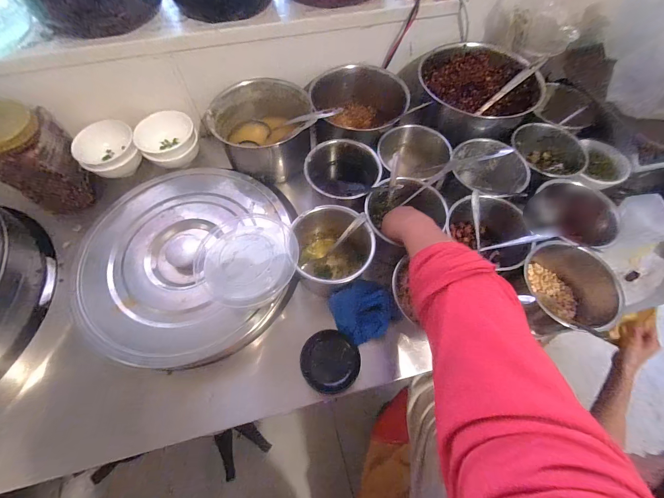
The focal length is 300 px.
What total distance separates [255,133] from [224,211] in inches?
8.84

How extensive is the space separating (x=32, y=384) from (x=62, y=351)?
55 mm

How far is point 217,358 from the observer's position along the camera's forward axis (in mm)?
482

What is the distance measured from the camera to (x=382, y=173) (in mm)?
535

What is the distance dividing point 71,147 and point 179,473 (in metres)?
1.025

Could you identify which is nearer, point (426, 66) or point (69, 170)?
point (69, 170)

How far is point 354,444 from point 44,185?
44.34 inches

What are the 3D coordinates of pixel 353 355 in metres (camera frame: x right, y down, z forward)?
(0.033, 0.164, 0.467)

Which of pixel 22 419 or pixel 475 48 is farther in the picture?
pixel 475 48

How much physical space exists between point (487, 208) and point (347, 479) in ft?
3.270

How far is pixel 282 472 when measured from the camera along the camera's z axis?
1.039m

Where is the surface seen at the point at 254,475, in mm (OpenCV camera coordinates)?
(-266, 774, 1039)

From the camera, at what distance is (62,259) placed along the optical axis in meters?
0.573

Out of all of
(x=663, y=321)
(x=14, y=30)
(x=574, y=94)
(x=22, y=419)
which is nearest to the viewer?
(x=22, y=419)

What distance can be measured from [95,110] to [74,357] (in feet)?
1.858

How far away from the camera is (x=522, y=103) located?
0.612 meters

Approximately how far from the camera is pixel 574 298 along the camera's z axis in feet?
1.641

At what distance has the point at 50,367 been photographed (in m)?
0.487

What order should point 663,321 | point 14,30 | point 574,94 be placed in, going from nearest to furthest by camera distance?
point 14,30 → point 574,94 → point 663,321

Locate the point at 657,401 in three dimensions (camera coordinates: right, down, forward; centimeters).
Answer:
(128.1, 60.0, 120.3)

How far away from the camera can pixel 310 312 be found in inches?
24.79

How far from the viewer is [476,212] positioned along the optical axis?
20.53 inches

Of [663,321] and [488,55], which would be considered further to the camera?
[663,321]
